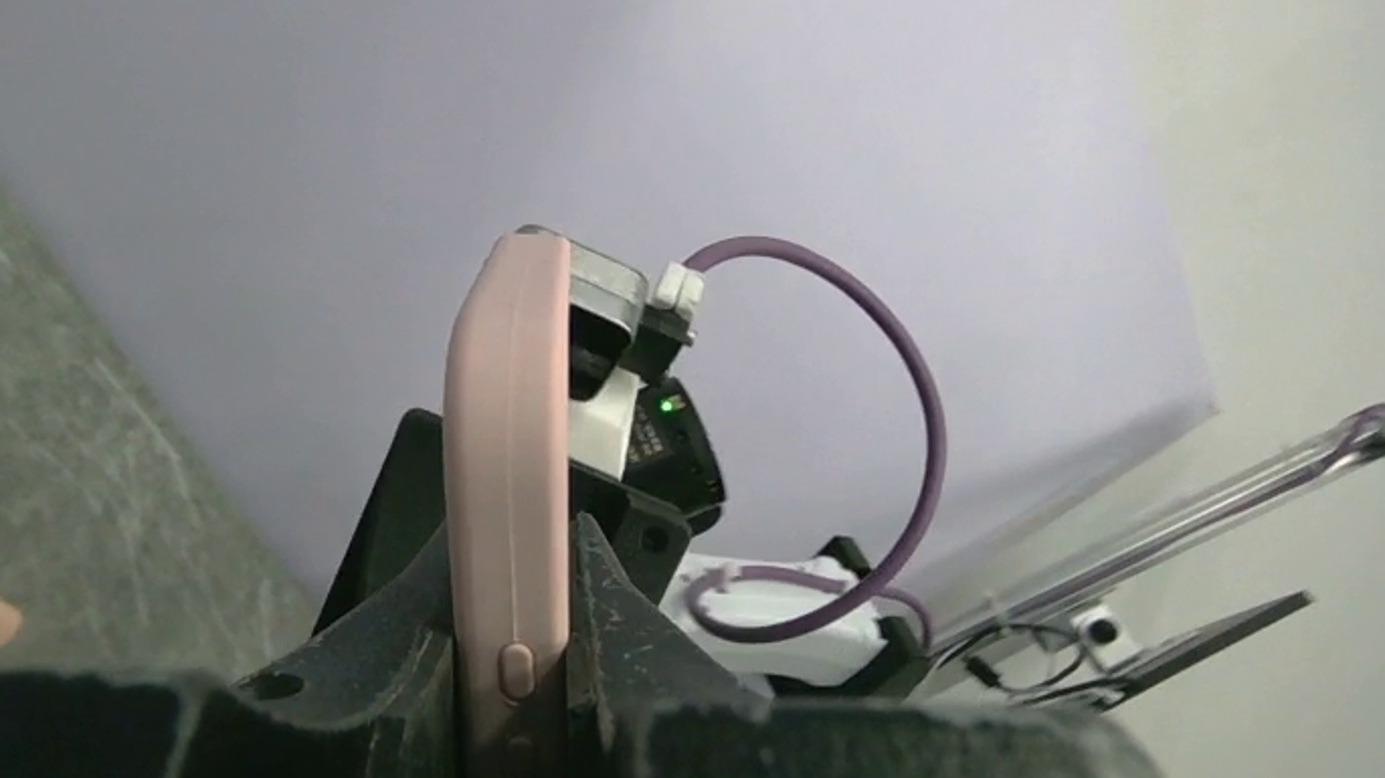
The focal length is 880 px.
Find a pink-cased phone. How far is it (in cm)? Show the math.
Pixel: (508, 362)
Endpoints: (452, 567), (570, 568)
Apparent size = √((570 − 452)² + (568 − 567)²) = 118 px
Physical size ≈ 1.2 cm
Distance from the camera = focal length × physical size ÷ apparent size = 880 × 1.2 ÷ 118 = 8.9 cm
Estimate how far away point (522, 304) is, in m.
0.090
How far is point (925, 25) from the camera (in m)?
0.725
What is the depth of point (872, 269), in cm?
78.9
